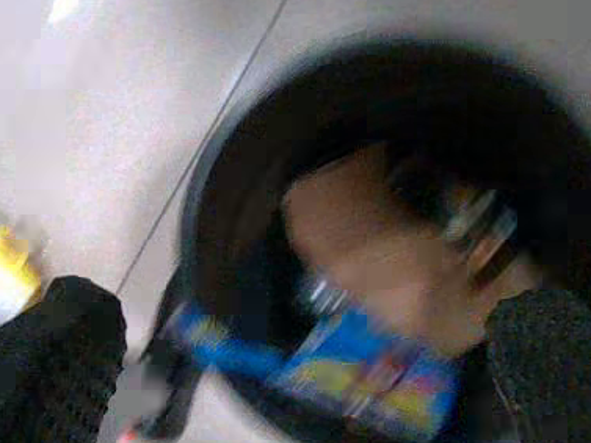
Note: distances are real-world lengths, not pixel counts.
point-to-point distance the spot at (173, 421)–the spot at (375, 2): 44.4 cm.
the spot at (50, 237) range from camera: 66.6 cm.
farthest of the spot at (433, 179) and the spot at (375, 2): The spot at (375, 2).
depth to the spot at (173, 421): 58.2 cm.
nearer the camera, the spot at (0, 224) or the spot at (317, 368): The spot at (317, 368).
distance from the spot at (0, 224) to the spot at (433, 179): 46.5 cm.
distance from the spot at (317, 368) to the spot at (356, 342): 5.1 cm.
